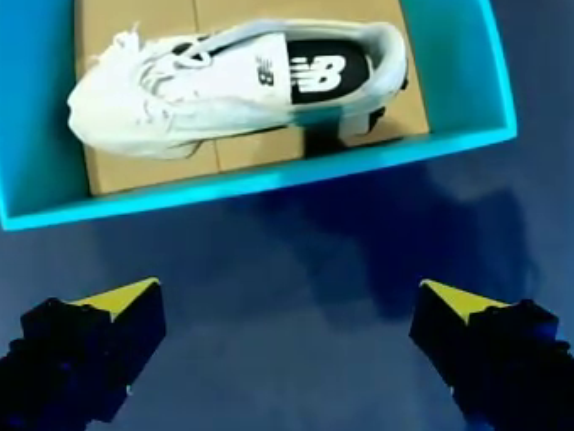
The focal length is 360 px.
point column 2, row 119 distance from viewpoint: 7.9 in
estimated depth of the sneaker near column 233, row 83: 9.2 in
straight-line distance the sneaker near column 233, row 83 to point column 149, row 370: 13.5 in
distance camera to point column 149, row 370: 15.0 in
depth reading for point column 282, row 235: 13.7 in
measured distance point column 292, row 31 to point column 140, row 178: 8.1 in
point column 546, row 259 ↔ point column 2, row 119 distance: 23.0 in
